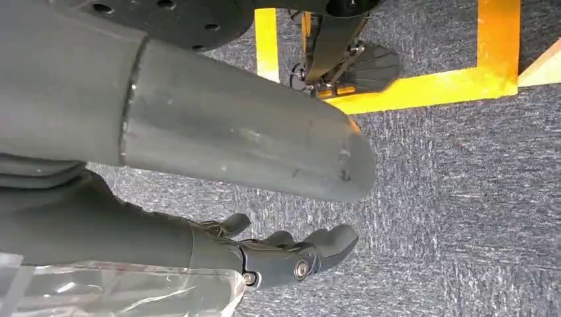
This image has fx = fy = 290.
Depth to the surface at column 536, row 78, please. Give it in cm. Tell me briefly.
Roughly 44.9 centimeters.
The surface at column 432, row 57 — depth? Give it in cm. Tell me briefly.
The camera is 55.5 centimeters from the surface at column 432, row 57.
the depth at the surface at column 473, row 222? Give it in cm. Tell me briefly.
53.5 centimeters, roughly.
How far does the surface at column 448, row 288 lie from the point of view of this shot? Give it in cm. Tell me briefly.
About 55.7 centimeters.
